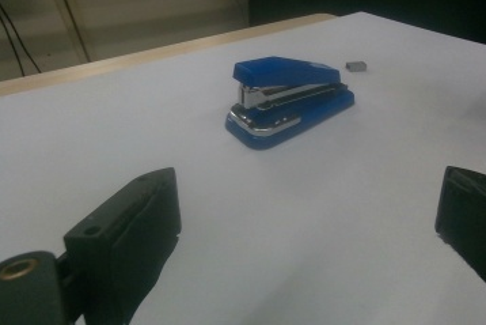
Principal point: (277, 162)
xyz of the blue stapler relative to the camera, in centimetres, axes x right, y down, z forward.
Answer: (1.5, -6.3, 26.8)
